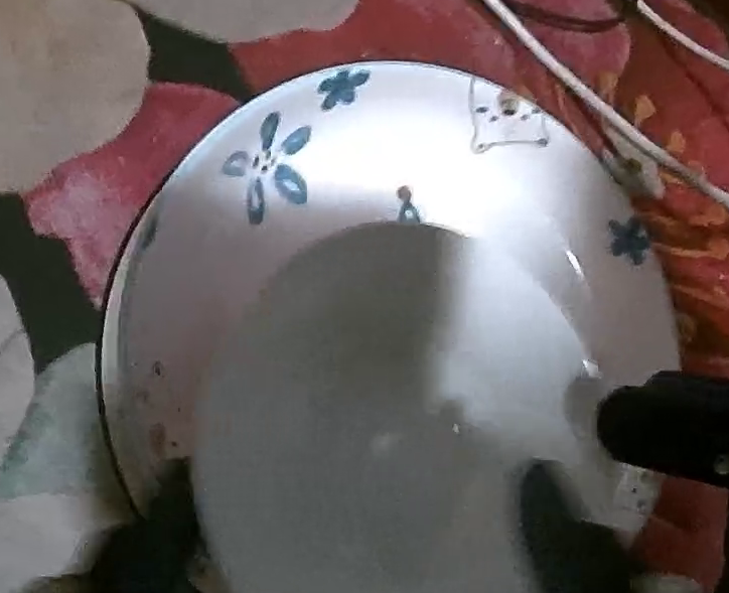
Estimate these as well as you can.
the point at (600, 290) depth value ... 0.22 m
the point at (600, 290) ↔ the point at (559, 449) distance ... 0.09 m
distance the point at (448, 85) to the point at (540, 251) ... 0.07 m
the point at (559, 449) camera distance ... 0.15 m
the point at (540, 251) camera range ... 0.22 m
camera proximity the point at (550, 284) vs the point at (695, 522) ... the point at (550, 284)
